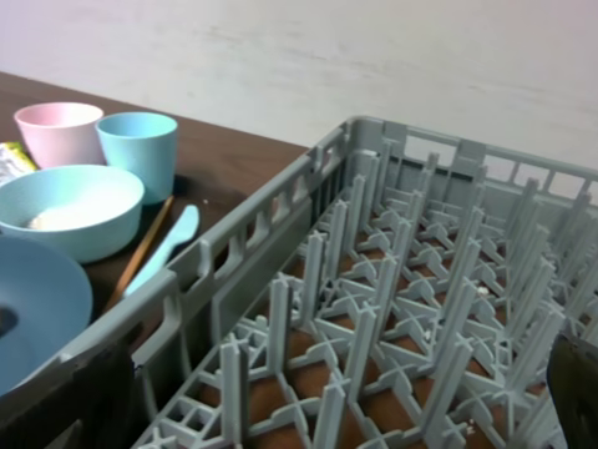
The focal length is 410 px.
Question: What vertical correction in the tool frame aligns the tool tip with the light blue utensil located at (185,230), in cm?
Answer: down: 10.4cm

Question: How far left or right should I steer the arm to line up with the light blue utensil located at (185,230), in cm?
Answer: left: 16.0cm

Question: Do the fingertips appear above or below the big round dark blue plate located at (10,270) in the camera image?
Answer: below

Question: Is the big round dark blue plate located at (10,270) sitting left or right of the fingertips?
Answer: left

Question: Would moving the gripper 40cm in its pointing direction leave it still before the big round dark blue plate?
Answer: no

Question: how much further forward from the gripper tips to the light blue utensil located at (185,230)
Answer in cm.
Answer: 29.1cm

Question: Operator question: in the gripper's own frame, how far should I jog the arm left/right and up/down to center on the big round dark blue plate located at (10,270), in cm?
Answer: left: 24.8cm; down: 8.5cm

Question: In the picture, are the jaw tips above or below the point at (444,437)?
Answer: above

